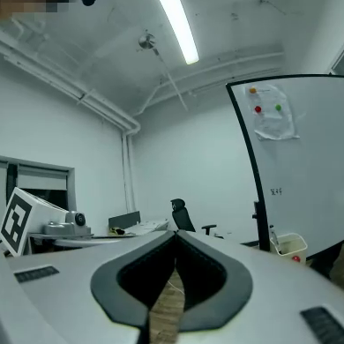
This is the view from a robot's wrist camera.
Of the bin at pixel column 291, row 246 and pixel column 121, row 193, the one sitting further away is pixel column 121, row 193.
Comparing how far pixel column 286, row 193 and pixel column 189, row 93 are from the camera, the farther is pixel column 189, row 93.
Along the camera's viewing axis, pixel column 217, row 215 is 228 centimetres out.
The camera is separated from pixel column 259, row 200 by 47 centimetres.
A string stretched from the bin at pixel column 291, row 246 to pixel column 81, row 91 would measure 260 centimetres.
From where the picture was taken, pixel column 81, row 91 is about 157 centimetres away.
The 3D distance between pixel column 189, row 93 and pixel column 103, row 201 comes to 270 centimetres.
Measured from the camera, pixel column 103, row 201 is 207 centimetres away.
